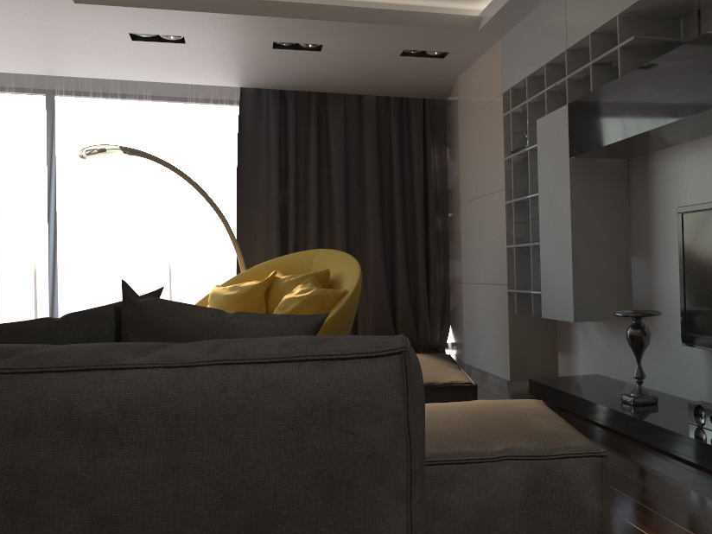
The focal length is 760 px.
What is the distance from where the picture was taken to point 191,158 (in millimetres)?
7345

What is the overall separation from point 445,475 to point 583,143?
282cm

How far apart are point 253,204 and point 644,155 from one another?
3.98 meters

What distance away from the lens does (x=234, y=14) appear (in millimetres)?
5039

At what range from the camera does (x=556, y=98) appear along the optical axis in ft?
15.2

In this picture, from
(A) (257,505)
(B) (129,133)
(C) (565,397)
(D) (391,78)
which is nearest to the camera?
(A) (257,505)

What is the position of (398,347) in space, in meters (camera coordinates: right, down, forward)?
(0.08, 0.16, 1.49)

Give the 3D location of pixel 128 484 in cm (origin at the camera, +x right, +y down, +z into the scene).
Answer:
(-41, 39, 146)

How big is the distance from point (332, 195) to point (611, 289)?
140 inches

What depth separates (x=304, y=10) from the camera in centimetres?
511

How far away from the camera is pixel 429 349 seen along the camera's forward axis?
25.6ft

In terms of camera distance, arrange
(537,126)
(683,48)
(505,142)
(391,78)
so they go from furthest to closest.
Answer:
1. (391,78)
2. (505,142)
3. (537,126)
4. (683,48)

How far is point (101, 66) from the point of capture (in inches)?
251

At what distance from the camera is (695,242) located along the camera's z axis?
347 centimetres

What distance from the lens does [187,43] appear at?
18.7ft

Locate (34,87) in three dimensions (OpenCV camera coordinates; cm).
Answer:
(-278, -157, 711)

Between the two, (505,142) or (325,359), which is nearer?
(325,359)

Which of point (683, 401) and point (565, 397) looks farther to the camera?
point (565, 397)

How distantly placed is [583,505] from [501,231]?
389 centimetres

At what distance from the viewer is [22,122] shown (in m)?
7.08

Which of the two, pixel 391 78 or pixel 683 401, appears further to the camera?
pixel 391 78

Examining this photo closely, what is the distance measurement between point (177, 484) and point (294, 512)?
0.71 ft

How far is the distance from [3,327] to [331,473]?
87cm
